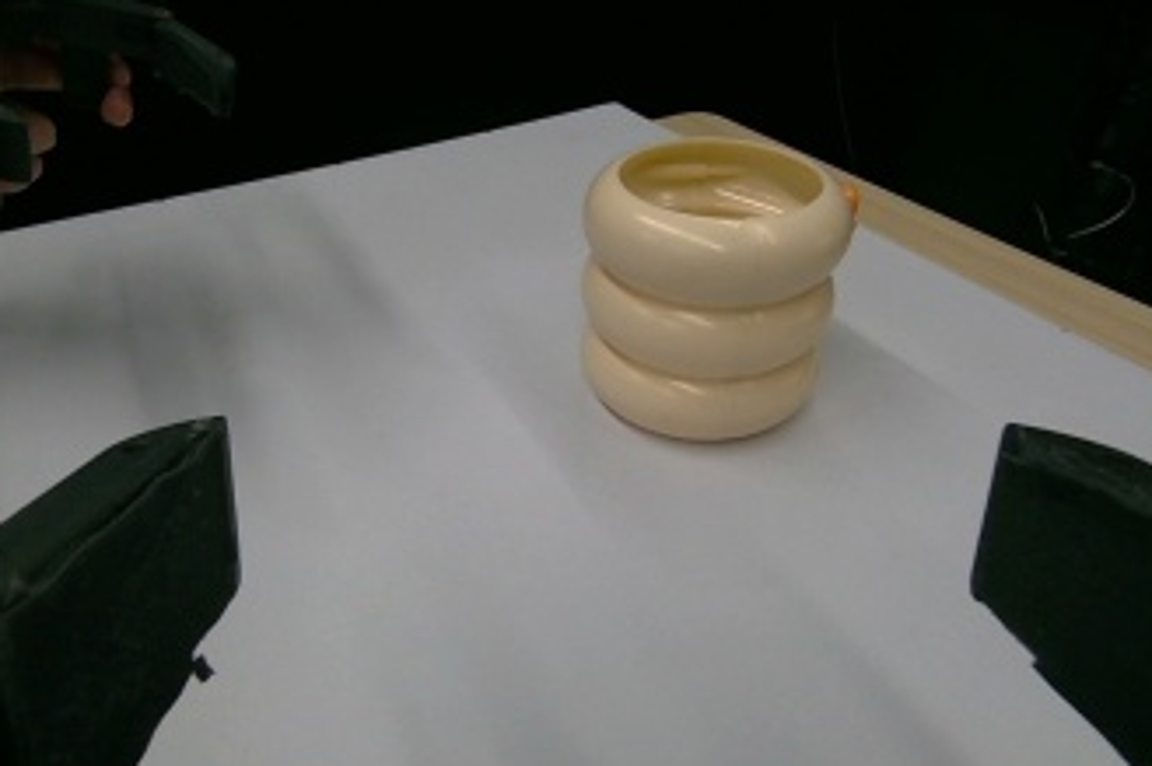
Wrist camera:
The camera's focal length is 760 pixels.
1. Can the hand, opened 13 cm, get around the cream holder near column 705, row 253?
Yes
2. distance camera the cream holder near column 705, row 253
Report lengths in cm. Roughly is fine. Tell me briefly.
The distance between the lens and the cream holder near column 705, row 253 is 26 cm.
